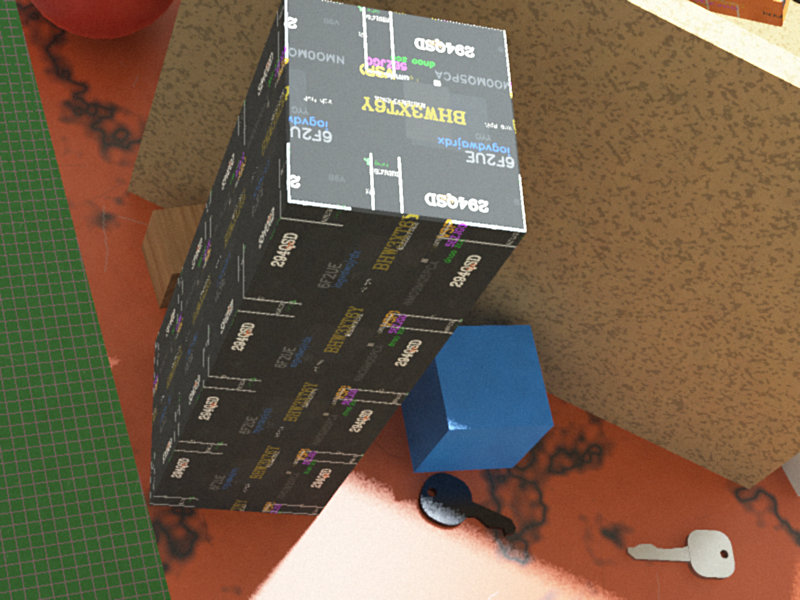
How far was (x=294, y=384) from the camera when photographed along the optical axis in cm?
48.0

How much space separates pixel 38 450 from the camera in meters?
1.334

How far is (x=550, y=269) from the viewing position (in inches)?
22.76

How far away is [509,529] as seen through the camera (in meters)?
0.606

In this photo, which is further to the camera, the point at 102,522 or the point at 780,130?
the point at 102,522

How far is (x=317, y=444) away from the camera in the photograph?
20.61 inches

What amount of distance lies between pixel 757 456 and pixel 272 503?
211 mm

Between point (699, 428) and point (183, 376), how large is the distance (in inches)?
9.16

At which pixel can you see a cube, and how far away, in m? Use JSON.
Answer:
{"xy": [478, 402], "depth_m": 0.581}

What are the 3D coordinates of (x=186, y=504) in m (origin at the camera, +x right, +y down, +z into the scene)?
(-0.081, 0.078, 0.568)

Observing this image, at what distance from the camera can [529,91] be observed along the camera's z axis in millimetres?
505

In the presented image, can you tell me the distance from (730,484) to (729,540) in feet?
0.093

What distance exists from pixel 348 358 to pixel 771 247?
16.4cm

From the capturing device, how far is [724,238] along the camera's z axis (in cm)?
53.1

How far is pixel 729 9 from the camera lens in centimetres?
64.2

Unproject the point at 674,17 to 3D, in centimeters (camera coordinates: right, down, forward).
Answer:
(8.5, -8.8, 46.2)

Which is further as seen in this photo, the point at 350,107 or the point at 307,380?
the point at 307,380
